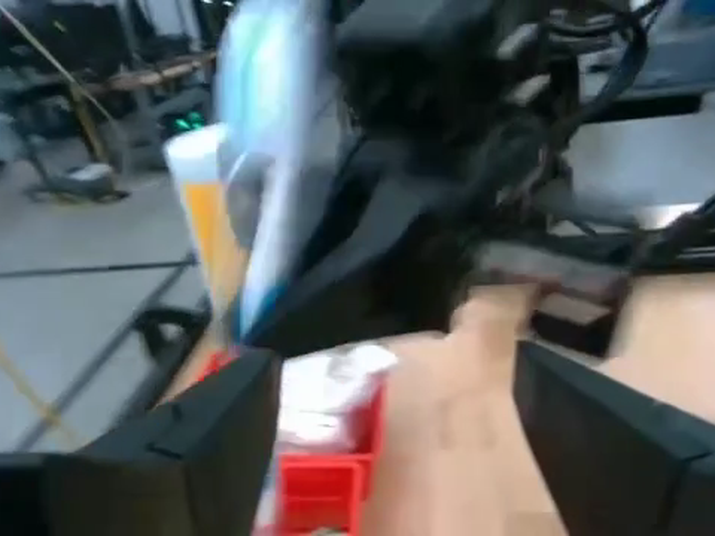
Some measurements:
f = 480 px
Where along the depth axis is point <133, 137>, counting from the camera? The depth is 436.2cm.
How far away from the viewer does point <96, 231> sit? Roughly 331.3cm from the viewpoint.
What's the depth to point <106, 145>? Looks like 420.7cm.
